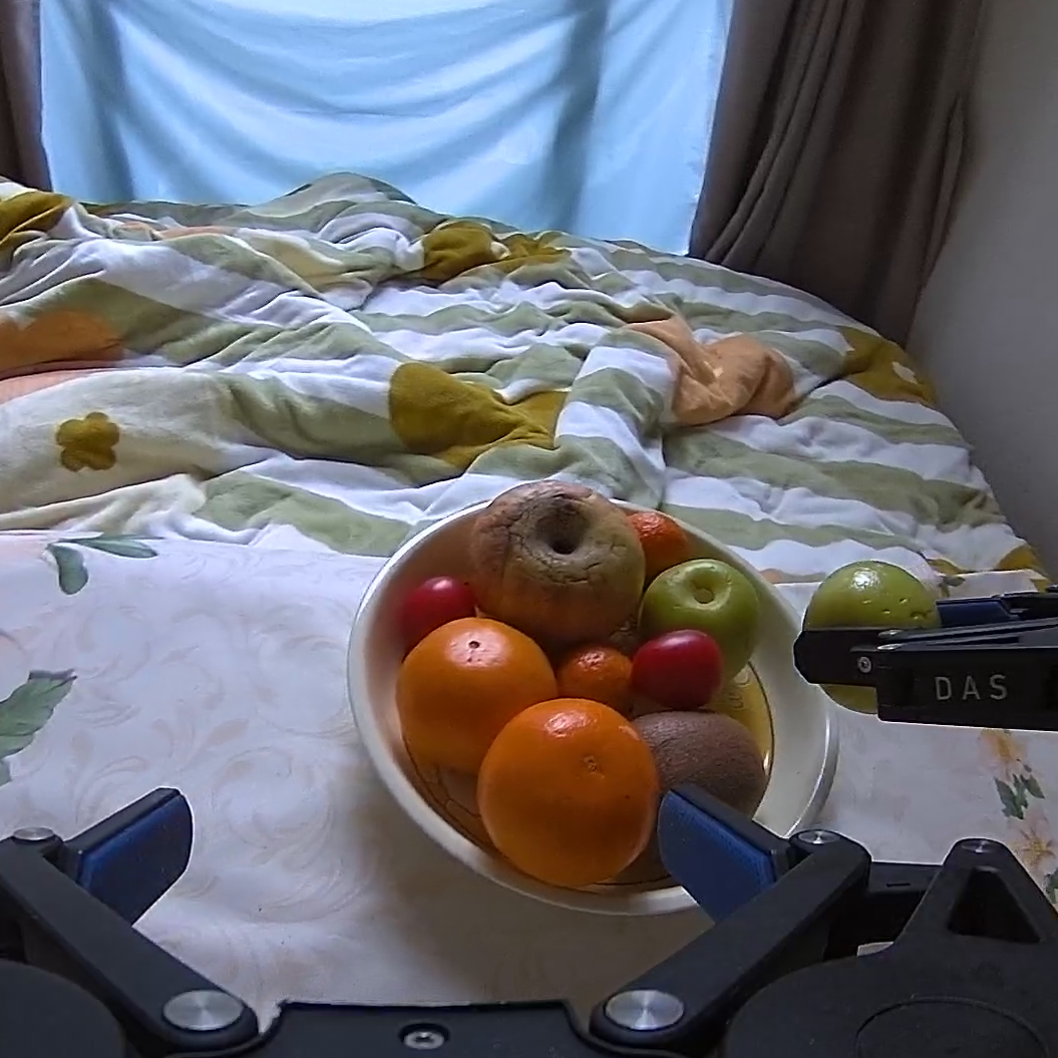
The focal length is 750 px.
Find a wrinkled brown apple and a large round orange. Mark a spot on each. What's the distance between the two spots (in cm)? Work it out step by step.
Wrinkled brown apple: pixel (555, 561), depth ≈ 28.1 cm
Large round orange: pixel (566, 786), depth ≈ 21.4 cm
Offset across the image ≈ 7.2 cm
Depth offset = 28.1 − 21.4 = 6.7 cm
Total distance = √(offset across the image² + depth offset²) = √(7.2² + 6.7²) = 9.8 cm
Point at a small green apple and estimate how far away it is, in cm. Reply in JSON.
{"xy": [705, 597], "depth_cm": 29.1}
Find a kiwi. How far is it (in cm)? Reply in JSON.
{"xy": [705, 750], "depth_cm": 24.5}
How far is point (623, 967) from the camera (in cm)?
23.9
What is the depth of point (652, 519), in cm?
32.4
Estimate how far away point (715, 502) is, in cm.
71.3
